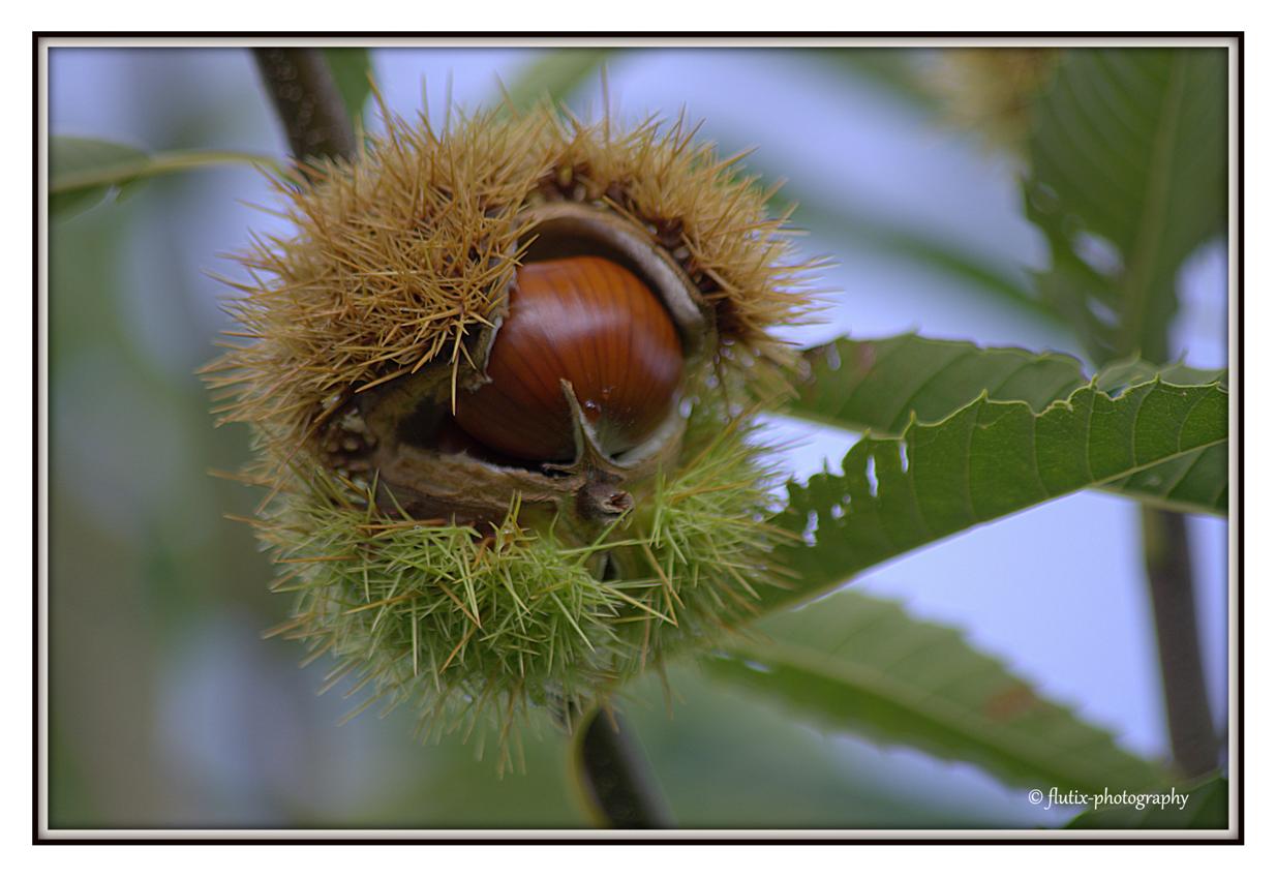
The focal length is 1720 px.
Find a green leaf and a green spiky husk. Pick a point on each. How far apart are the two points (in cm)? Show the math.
Green leaf: at (981, 471), depth ≈ 21.1 cm
Green spiky husk: at (430, 308), depth ≈ 20.3 cm
Difference across the image ≈ 6.9 cm
Depth difference = 21.1 - 20.3 = 0.8 cm
Total distance = sqrt(difference across the image^2 + depth difference^2) = sqrt(6.9^2 + 0.8^2) = 6.9 cm
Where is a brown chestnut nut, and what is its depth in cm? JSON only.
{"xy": [578, 351], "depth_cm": 20.8}
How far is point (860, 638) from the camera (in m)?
0.282
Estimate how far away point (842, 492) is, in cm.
21.6
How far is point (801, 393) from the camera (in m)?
0.234
